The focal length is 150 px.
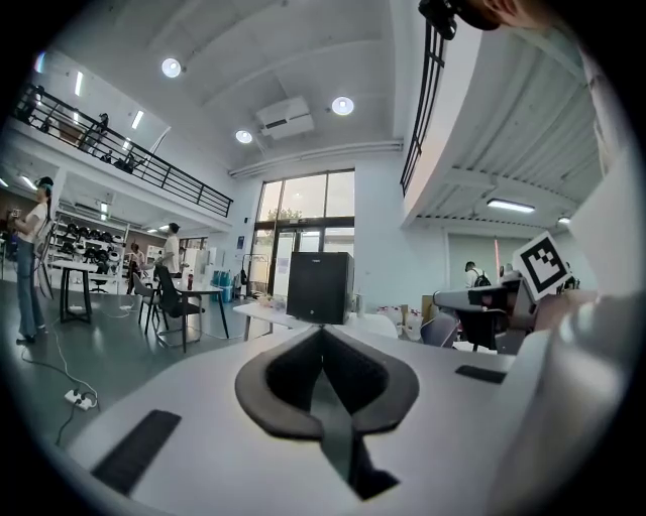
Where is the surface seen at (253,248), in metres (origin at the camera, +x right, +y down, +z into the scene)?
(-2.461, -0.092, 5.282)

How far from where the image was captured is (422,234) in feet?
11.488

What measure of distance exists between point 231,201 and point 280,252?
10.338 feet

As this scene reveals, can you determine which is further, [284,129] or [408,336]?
[284,129]

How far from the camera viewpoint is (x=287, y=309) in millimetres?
1060

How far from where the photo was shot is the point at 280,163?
191.84 inches

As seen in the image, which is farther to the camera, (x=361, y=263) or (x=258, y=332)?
(x=361, y=263)

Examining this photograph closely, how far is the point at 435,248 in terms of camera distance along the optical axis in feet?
11.027

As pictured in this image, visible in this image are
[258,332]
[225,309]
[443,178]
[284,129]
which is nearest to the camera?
[443,178]

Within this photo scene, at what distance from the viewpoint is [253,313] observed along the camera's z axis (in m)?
1.021

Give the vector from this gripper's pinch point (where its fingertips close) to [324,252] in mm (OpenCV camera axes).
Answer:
(13, -43, 924)

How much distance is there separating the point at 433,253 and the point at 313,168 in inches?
181.69

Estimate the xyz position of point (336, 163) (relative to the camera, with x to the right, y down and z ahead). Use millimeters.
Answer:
(503, -2886, 4610)

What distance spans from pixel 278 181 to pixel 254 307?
5.538 meters

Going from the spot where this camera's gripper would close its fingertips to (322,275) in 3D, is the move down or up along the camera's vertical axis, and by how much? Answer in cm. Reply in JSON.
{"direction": "down", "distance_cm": 11.3}

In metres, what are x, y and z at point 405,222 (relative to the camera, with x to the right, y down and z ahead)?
(1.974, -0.679, 3.290)

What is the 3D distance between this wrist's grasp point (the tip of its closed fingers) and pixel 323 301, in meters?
0.914

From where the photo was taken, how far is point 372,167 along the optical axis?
4177mm

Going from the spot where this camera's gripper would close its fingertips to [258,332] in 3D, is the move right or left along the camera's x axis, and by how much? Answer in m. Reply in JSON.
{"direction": "left", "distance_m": 1.164}

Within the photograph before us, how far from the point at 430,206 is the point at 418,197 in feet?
3.404

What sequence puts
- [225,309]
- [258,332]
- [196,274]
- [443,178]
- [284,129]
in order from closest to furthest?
[443,178] → [258,332] → [225,309] → [284,129] → [196,274]

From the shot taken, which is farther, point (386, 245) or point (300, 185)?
point (300, 185)

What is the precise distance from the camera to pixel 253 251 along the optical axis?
525.8 cm

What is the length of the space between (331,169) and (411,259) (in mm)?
3867

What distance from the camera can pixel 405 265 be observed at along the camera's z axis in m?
3.528

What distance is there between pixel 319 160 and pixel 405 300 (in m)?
4.989

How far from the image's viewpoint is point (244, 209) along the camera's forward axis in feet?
17.510
